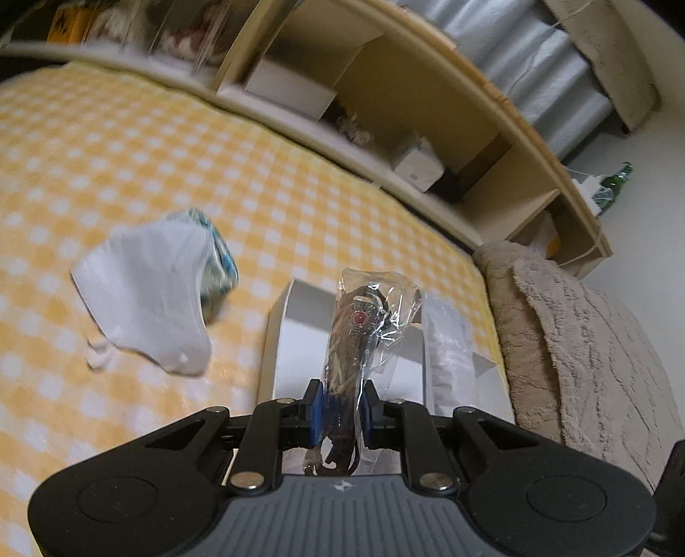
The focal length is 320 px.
yellow checked bed cover position in the image: [129, 150]
the white open box @ [274, 339] depth: 247 millimeters.
